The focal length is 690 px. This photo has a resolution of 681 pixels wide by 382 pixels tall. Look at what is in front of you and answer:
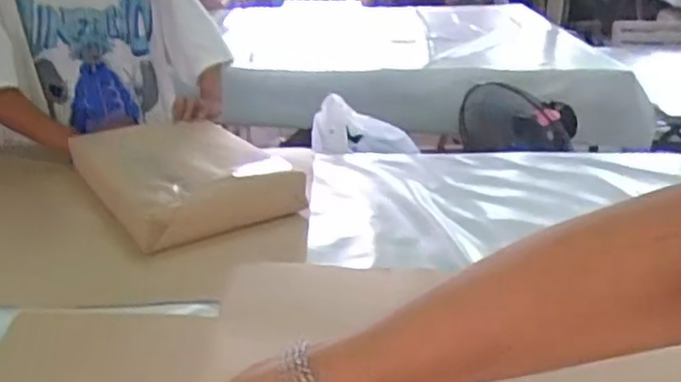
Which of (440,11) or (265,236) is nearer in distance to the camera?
(265,236)

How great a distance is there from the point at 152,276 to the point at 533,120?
3.577 feet

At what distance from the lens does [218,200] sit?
988mm

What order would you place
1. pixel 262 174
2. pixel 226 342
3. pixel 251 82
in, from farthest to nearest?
pixel 251 82
pixel 262 174
pixel 226 342

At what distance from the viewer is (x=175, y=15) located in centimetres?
131.2

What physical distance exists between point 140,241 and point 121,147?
0.202 metres

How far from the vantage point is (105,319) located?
2.524ft

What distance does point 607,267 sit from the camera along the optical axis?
27.7cm

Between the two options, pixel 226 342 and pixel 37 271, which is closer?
pixel 226 342

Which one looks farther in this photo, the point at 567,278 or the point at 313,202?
the point at 313,202

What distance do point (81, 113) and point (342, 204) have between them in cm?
50.7

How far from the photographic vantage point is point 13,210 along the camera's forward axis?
3.409 feet

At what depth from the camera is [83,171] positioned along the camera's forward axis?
101.9cm

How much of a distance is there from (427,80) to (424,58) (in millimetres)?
352

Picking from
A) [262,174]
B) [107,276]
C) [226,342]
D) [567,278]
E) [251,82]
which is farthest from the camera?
[251,82]

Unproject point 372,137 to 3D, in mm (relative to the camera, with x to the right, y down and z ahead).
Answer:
(66, -110, 1413)

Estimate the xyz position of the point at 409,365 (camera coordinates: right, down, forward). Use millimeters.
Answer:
(29, 73, 289)

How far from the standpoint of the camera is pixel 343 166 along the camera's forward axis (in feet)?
3.936

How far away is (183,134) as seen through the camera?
108.0cm

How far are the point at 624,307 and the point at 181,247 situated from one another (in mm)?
726

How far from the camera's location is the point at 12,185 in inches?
42.73

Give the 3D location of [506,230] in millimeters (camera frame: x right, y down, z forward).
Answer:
(244, 58, 1013)

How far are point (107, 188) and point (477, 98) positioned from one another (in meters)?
0.954
